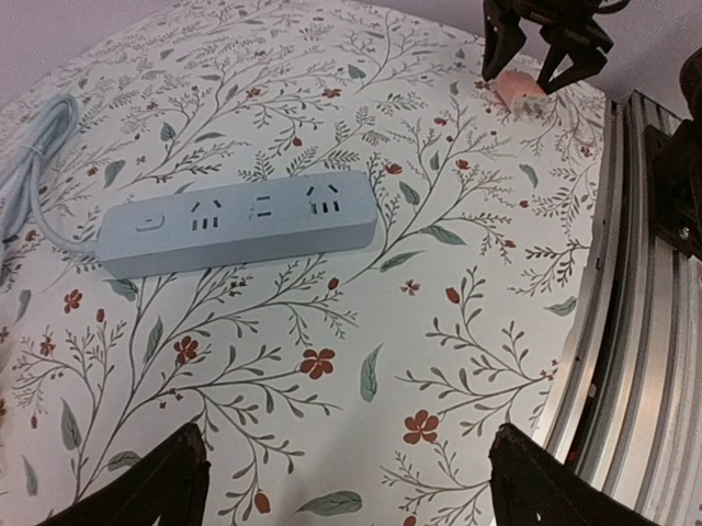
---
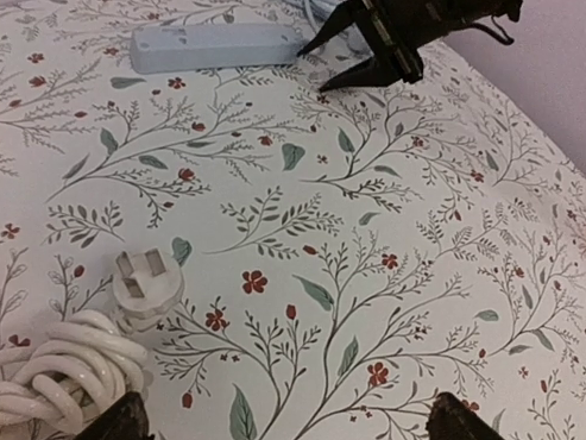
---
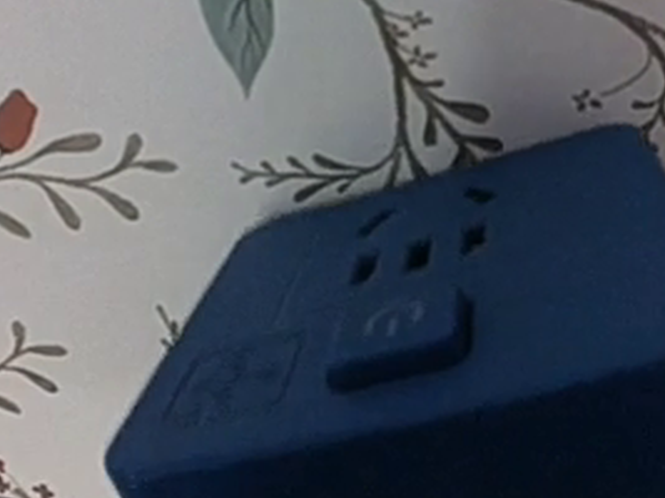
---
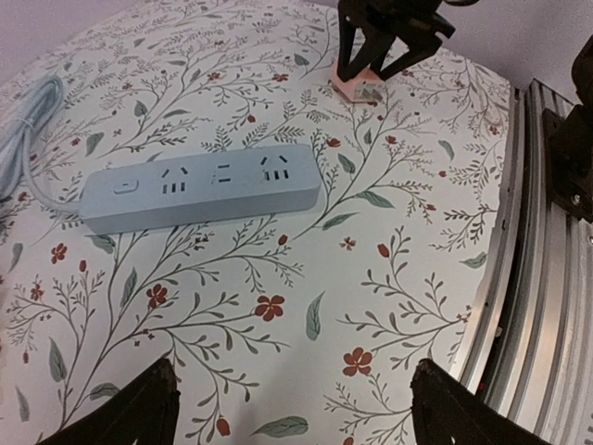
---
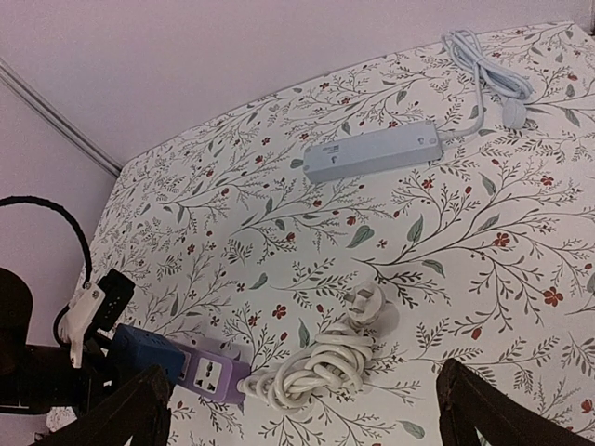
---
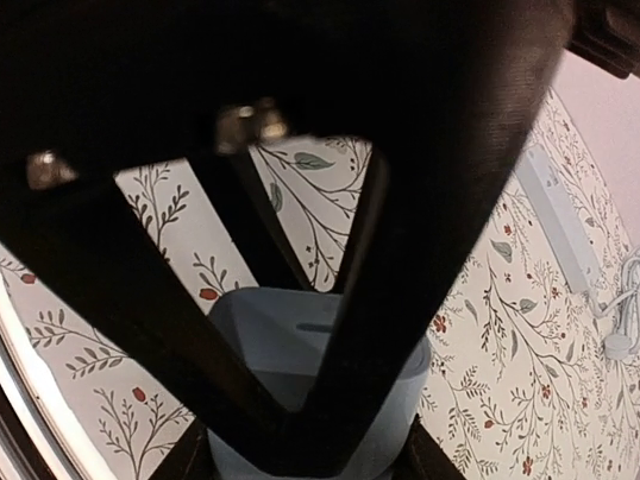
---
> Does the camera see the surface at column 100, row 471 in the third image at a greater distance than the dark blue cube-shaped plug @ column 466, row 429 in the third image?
Yes
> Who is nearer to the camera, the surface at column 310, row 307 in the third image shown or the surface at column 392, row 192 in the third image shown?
Looks like the surface at column 310, row 307 in the third image shown.
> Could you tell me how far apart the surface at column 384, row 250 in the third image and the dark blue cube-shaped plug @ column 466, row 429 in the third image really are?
Approximately 3.6 centimeters.
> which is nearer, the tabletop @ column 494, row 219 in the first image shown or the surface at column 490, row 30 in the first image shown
The tabletop @ column 494, row 219 in the first image shown.
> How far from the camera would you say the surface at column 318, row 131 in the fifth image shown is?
It's roughly 46.5 centimeters from the lens.
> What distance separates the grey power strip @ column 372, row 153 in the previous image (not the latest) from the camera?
Around 35.8 centimeters.
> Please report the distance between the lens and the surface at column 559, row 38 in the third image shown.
Close to 10.8 centimeters.
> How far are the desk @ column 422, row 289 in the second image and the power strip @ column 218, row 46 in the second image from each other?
Just about 27.6 centimeters.
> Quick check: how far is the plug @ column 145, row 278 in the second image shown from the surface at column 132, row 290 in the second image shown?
Approximately 0.8 centimeters.
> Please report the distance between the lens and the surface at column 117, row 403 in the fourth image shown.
That's 6.3 centimeters.
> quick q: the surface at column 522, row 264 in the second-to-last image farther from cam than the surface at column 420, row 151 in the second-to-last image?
No
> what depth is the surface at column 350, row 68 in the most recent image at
Depth: 3.0 centimeters.
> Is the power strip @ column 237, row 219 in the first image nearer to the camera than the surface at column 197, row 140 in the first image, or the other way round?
That would be the power strip @ column 237, row 219 in the first image.
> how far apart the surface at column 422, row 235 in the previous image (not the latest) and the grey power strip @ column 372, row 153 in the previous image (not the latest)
That's roughly 11.4 centimeters.
